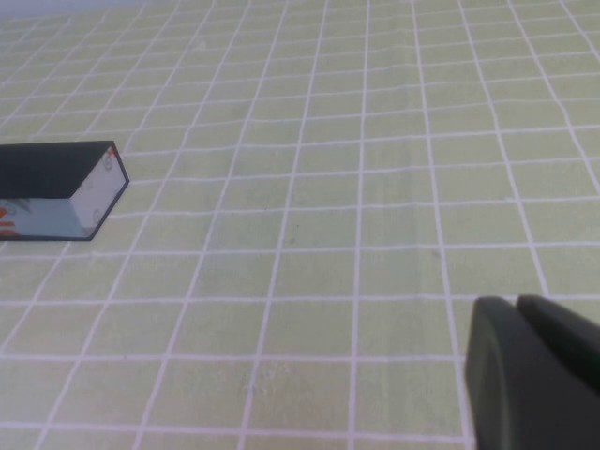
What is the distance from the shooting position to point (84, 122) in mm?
529

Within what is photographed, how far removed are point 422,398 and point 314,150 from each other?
228 millimetres

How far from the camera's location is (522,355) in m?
0.090

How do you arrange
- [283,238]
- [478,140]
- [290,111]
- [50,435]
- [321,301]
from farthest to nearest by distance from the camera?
1. [290,111]
2. [478,140]
3. [283,238]
4. [321,301]
5. [50,435]

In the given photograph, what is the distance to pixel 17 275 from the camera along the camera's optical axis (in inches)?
14.66

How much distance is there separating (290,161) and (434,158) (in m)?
0.106

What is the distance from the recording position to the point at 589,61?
47.8 cm

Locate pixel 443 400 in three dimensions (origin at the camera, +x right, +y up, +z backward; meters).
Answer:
(0.066, -0.075, -0.260)

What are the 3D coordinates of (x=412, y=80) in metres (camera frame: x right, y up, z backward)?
(0.099, 0.137, -0.499)

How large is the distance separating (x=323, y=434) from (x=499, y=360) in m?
0.178

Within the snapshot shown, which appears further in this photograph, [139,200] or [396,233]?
[139,200]

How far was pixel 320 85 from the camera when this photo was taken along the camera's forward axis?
1.695 feet

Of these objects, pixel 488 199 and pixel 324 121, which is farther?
pixel 324 121

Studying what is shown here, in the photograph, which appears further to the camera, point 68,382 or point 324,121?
point 324,121

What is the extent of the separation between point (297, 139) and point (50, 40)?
43.8cm

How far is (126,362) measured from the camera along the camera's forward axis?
0.999 ft

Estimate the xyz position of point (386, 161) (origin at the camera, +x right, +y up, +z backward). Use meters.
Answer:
(0.064, 0.055, -0.411)

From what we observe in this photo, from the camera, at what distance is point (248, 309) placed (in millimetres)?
320

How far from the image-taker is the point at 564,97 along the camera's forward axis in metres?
0.440

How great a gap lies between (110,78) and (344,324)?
0.427 m

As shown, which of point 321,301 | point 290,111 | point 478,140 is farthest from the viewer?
point 290,111

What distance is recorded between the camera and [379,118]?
458 millimetres

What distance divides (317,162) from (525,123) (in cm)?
15.6
